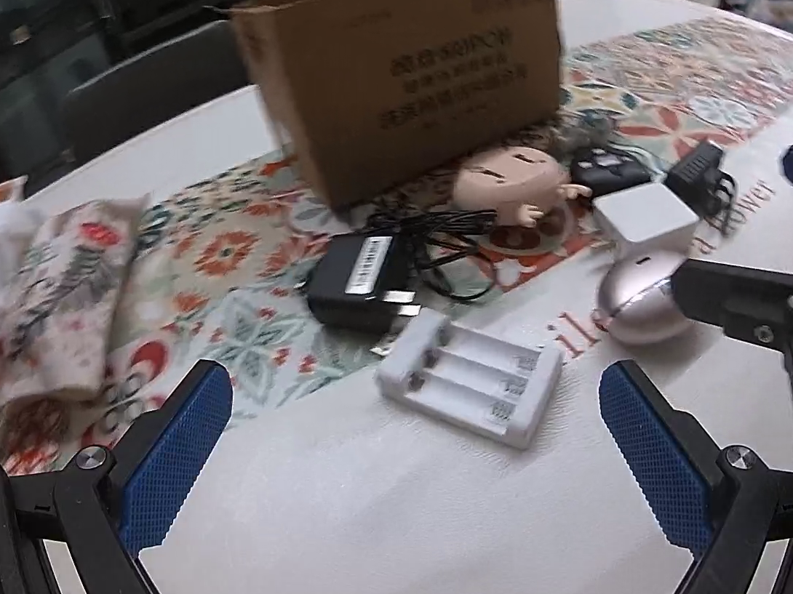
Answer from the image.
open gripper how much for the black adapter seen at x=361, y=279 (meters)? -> 0.058 metres
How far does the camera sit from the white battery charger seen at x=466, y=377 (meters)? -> 0.196 metres
